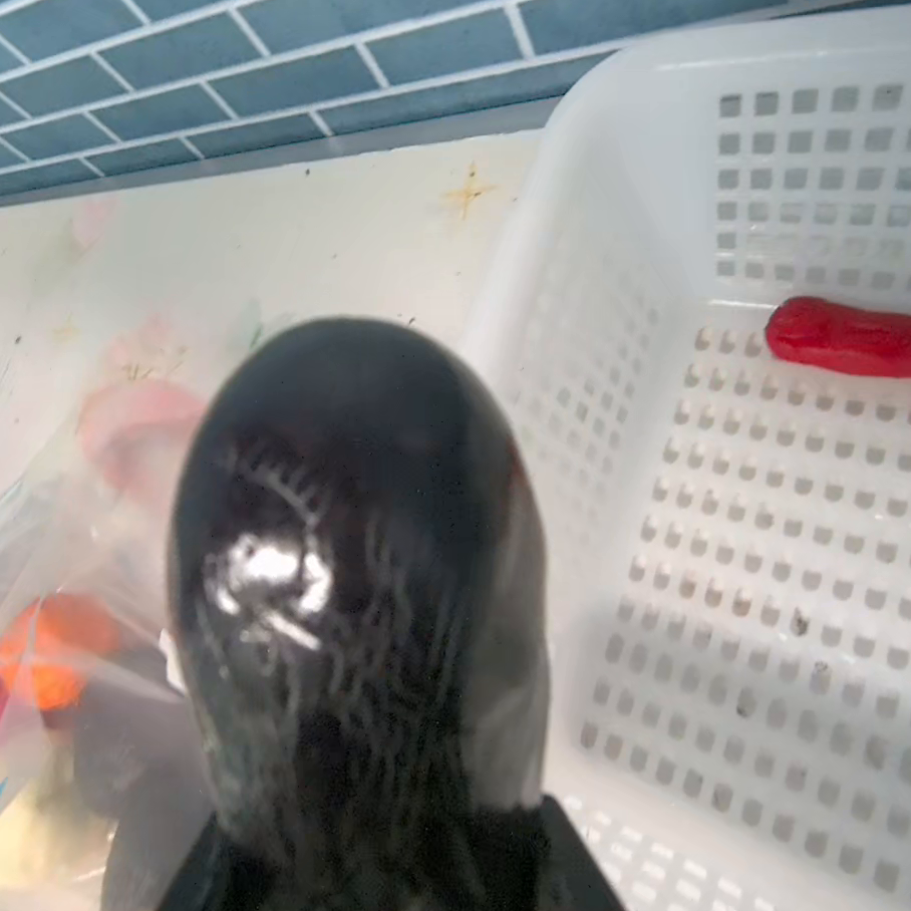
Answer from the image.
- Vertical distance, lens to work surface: 298 millimetres
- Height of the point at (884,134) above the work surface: 76 millimetres
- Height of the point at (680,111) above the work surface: 94 millimetres
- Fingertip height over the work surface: 204 millimetres
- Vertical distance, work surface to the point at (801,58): 102 millimetres
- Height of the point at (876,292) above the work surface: 16 millimetres
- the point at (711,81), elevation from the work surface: 101 millimetres
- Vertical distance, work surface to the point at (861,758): 0 millimetres
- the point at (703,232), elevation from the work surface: 41 millimetres
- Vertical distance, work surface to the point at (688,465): 0 millimetres
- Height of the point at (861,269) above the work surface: 26 millimetres
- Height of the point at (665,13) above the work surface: 16 millimetres
